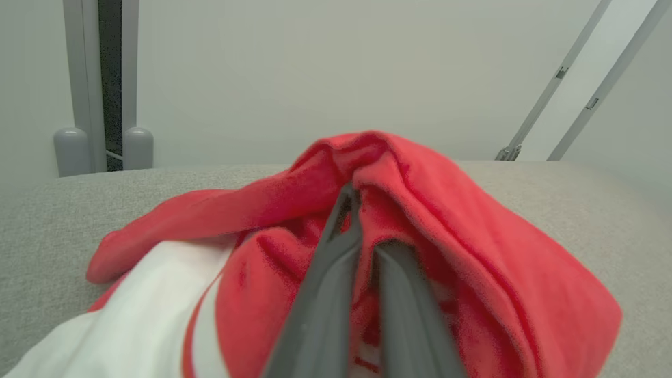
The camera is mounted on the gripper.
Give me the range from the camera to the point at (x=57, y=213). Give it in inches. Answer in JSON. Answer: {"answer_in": 9.7}
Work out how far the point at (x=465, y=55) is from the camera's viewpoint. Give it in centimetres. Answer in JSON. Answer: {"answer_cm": 71.2}
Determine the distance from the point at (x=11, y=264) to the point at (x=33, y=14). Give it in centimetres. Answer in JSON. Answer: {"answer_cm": 32.3}
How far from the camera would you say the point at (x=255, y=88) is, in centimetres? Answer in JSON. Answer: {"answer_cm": 55.0}
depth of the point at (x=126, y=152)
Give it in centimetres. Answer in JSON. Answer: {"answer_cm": 51.9}
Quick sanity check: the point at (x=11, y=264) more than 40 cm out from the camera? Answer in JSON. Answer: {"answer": false}
